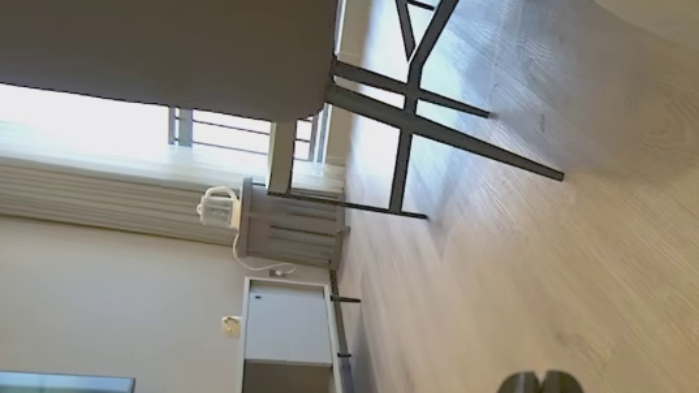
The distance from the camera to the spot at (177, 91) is 0.97 metres.
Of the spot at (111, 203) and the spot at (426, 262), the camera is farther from the spot at (111, 203).
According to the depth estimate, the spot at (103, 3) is 0.90 metres from the camera.
